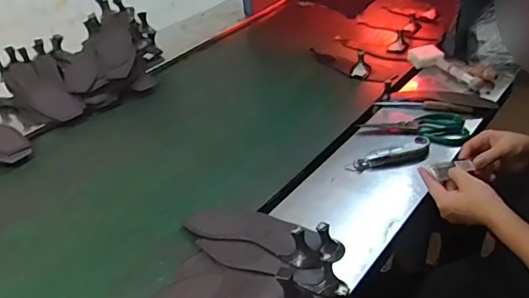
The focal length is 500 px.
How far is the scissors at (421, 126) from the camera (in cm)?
98.5
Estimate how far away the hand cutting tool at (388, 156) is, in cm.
90.2
